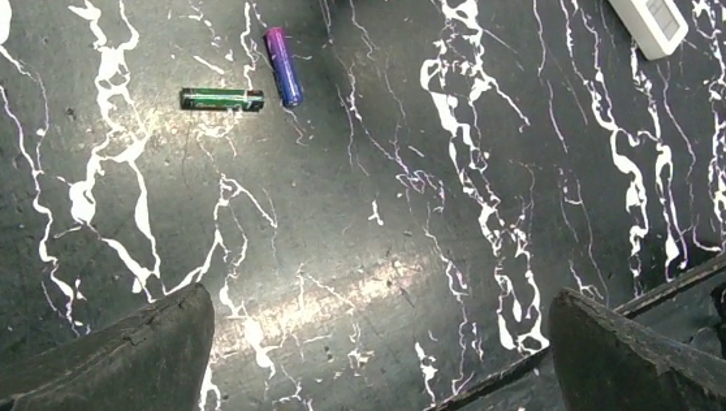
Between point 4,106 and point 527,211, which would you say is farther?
point 527,211

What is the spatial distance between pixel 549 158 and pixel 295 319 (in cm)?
21.5

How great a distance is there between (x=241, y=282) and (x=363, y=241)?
0.077 metres

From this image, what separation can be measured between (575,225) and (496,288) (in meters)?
0.084

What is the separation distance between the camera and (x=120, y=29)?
296 millimetres

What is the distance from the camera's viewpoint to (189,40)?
0.308 meters

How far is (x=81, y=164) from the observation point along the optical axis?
28.6cm

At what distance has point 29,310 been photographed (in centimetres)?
27.5

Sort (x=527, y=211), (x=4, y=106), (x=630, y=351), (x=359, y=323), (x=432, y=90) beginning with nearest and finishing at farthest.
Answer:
(x=630, y=351), (x=4, y=106), (x=359, y=323), (x=432, y=90), (x=527, y=211)

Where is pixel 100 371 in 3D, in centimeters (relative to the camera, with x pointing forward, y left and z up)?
(9.3, 4.3, -2.7)

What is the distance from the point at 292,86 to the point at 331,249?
0.316 ft

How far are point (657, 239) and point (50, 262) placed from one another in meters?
0.426

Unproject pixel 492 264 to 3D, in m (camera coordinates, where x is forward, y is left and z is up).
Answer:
(0.381, -0.089, -0.041)

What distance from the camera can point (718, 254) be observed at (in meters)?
0.475

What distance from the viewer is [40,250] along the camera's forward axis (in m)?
0.278

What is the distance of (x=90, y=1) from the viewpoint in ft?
0.954

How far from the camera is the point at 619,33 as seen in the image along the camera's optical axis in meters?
0.433

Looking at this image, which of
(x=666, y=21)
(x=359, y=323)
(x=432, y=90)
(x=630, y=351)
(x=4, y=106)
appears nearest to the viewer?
(x=630, y=351)

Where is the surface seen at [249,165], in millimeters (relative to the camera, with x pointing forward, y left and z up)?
(319, 63, 22)

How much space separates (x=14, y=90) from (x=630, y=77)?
412 millimetres

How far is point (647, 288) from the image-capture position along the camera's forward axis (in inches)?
17.30

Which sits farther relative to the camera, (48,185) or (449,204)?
(449,204)

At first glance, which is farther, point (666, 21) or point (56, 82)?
point (666, 21)
